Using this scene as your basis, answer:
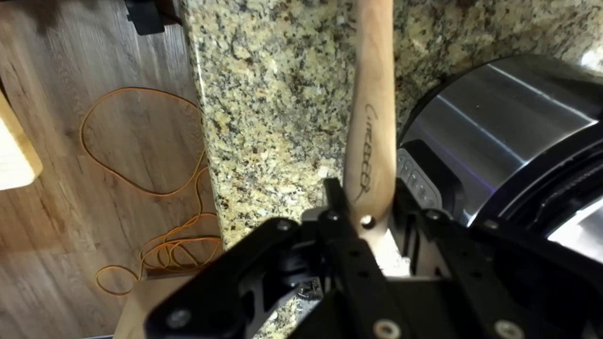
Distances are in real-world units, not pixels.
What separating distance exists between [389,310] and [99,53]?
1324 mm

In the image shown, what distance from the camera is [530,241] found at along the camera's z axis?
4.34 inches

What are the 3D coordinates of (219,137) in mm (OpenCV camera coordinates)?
(-94, -36, 386)

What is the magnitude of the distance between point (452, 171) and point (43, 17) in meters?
1.290

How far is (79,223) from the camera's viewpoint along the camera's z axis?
4.757ft

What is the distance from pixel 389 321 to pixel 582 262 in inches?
2.78

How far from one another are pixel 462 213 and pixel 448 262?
7.11 inches

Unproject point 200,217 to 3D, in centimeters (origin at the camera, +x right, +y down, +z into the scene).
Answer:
(-45.1, 20.8, 150.8)

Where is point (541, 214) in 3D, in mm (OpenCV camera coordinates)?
(152, 28, 220)

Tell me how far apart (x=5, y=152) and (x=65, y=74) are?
101.0cm

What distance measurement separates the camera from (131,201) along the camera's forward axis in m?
1.425

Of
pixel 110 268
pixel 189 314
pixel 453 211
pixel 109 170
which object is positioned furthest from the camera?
pixel 110 268

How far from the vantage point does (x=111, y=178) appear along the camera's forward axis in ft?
4.461

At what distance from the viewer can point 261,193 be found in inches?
16.99

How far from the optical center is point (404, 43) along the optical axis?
0.357 m

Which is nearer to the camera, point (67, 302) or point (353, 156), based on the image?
point (353, 156)

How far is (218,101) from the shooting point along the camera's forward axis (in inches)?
14.37

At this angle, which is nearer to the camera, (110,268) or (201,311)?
(201,311)

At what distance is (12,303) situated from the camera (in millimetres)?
1634

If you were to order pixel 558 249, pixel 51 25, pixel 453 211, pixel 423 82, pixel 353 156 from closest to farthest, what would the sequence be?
pixel 558 249, pixel 353 156, pixel 453 211, pixel 423 82, pixel 51 25

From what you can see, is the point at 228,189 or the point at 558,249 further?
the point at 228,189

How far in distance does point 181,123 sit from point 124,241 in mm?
642

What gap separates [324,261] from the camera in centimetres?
11.4
